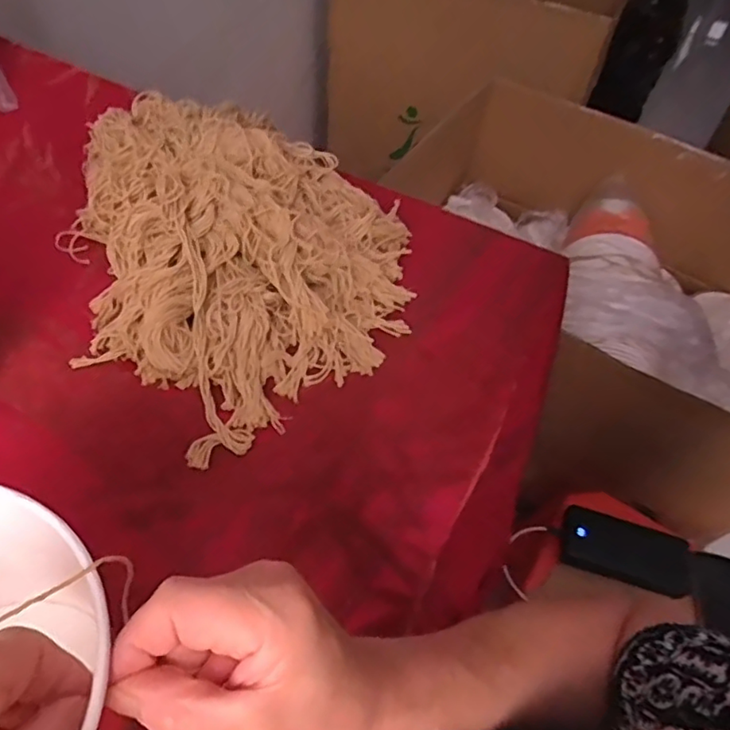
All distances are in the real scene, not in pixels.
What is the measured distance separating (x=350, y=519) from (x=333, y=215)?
27.5 cm

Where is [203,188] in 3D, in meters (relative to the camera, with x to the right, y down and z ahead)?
(-0.130, -0.143, 0.465)

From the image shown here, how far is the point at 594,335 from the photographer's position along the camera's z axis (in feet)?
2.55

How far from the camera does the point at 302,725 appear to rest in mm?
219

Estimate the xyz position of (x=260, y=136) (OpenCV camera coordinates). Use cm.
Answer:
(-9.1, -19.8, 50.1)

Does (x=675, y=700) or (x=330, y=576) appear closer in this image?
(x=675, y=700)

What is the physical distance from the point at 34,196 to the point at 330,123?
1438 millimetres

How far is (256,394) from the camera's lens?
426mm

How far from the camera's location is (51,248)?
0.52 meters

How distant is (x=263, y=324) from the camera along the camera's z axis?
452mm

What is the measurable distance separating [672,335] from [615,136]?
450 millimetres

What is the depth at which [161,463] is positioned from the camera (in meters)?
0.40

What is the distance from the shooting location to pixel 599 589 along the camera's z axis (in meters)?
0.71

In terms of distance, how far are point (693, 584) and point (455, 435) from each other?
0.49m

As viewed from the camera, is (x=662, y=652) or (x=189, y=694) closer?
(x=189, y=694)

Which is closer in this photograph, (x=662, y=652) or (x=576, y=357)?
(x=662, y=652)

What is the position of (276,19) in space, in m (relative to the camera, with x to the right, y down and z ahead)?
(-0.260, -1.011, 1.694)

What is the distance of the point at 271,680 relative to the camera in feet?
0.71

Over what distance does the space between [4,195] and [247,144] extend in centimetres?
25.5

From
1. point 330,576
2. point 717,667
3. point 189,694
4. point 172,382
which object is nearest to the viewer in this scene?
point 189,694

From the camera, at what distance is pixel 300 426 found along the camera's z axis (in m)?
0.42

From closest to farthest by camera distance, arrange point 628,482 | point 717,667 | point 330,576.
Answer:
point 717,667 < point 330,576 < point 628,482

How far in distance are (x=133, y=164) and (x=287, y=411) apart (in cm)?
24.3
